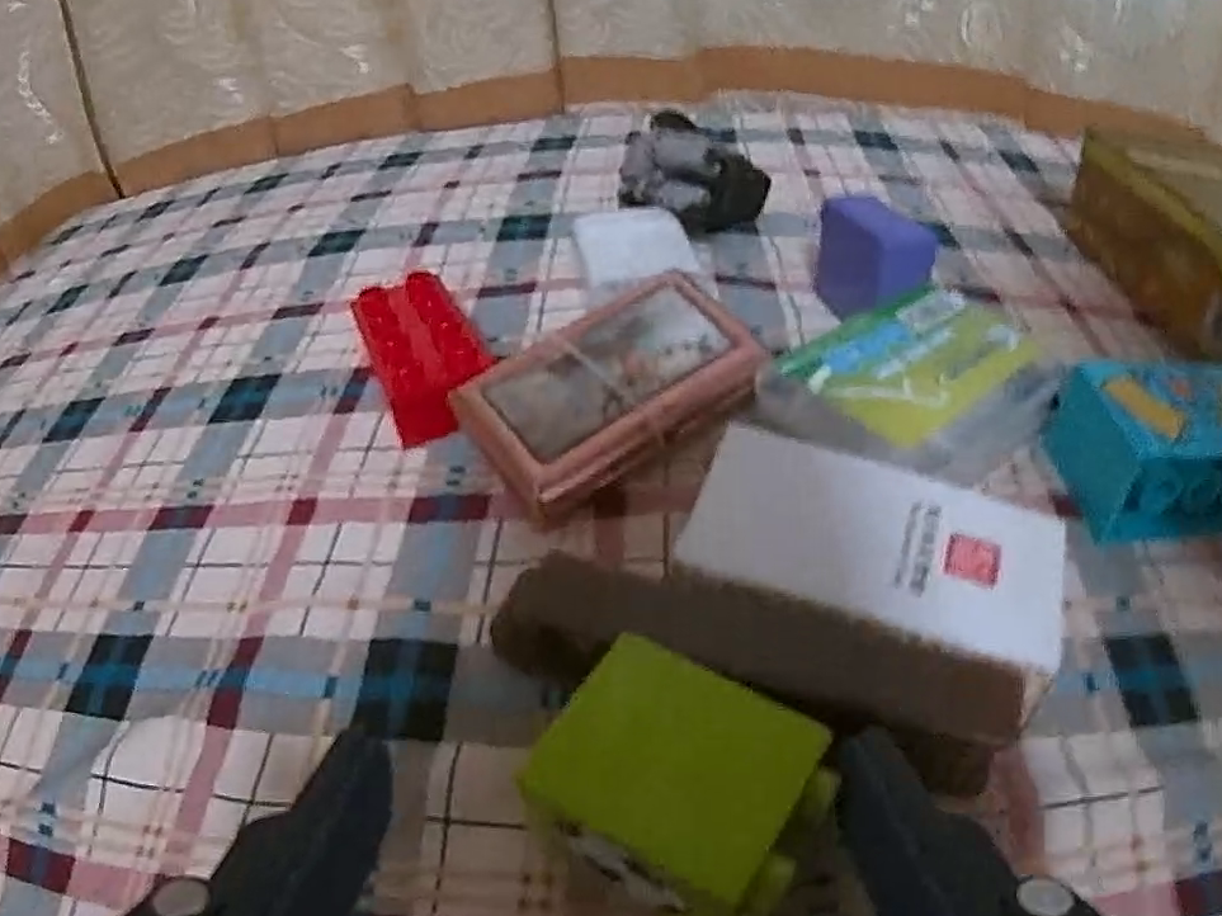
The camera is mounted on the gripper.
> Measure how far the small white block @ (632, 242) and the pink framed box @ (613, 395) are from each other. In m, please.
About 0.08 m, straight-line.
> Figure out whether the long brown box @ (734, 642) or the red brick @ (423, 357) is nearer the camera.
Pretty sure it's the long brown box.
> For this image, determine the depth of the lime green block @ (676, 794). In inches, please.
The lime green block @ (676, 794) sits about 4 in away.
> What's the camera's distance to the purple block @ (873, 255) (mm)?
It's 208 mm away.
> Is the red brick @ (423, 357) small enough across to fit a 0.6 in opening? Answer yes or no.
no
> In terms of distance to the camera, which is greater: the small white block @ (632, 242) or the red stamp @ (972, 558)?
It's the small white block.
